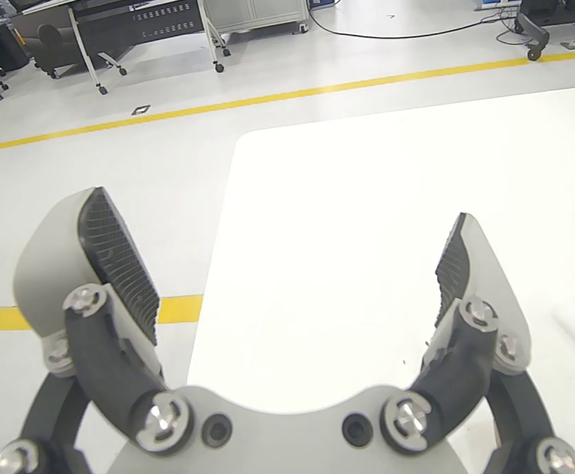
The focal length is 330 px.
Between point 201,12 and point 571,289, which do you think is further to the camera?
point 201,12

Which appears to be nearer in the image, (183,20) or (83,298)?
(83,298)

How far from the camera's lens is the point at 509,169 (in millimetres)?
374

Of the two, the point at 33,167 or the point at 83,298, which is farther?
the point at 33,167

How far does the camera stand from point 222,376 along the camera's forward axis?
0.300 meters

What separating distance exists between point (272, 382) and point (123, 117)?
2536 mm

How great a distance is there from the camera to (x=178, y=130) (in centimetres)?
200.6

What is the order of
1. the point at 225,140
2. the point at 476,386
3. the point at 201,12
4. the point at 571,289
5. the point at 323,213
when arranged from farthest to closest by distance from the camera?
the point at 201,12
the point at 225,140
the point at 323,213
the point at 571,289
the point at 476,386

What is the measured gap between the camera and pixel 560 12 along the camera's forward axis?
1845 millimetres

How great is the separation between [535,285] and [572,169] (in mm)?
175

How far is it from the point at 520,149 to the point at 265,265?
345 mm

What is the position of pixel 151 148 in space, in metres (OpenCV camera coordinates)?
(-0.810, -0.524, 1.934)

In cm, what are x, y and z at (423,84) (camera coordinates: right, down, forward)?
(79.9, -89.4, 183.9)

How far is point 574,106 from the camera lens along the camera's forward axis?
0.420 metres

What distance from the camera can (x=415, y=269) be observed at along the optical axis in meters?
0.323

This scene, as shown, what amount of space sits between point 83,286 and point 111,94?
3.139m

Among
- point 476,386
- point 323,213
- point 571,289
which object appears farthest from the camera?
point 323,213

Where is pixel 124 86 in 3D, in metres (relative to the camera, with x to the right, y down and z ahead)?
(-1.388, -1.272, 2.697)

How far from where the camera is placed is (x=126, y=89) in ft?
8.694

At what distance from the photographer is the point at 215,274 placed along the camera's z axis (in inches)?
14.35

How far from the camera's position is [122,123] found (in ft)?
7.352

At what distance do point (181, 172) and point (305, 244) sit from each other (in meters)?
1.513

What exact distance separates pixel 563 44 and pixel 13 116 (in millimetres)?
4248
